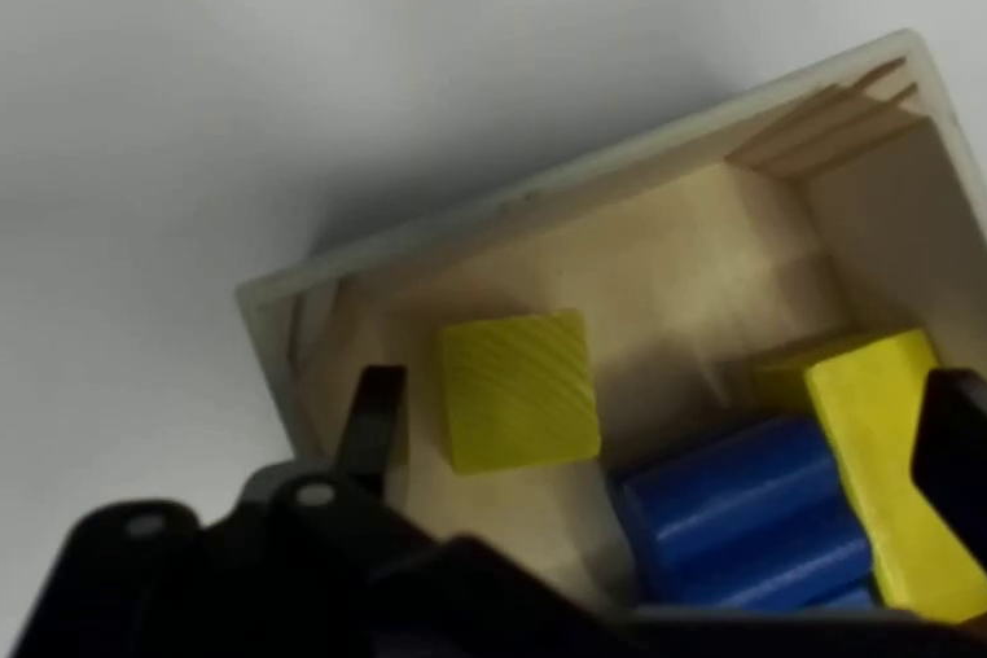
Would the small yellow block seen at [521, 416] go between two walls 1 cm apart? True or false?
false

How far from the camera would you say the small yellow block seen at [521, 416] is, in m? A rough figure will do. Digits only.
0.19

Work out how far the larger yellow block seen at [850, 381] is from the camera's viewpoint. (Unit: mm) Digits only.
196

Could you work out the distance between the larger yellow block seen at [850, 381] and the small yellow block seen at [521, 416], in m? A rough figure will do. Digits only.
0.07

